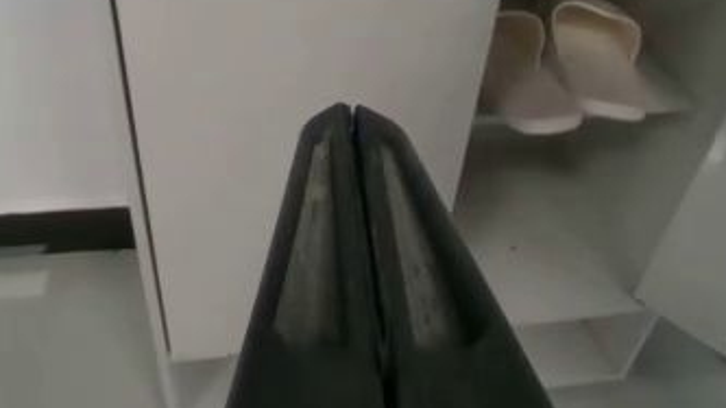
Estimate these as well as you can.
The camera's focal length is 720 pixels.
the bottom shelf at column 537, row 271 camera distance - 29.8 inches
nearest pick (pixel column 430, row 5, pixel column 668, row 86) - pixel column 430, row 5
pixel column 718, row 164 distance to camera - 24.5 inches
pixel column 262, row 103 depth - 19.3 inches
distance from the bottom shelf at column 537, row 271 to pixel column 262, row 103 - 15.3 inches
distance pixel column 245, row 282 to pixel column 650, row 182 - 15.6 inches
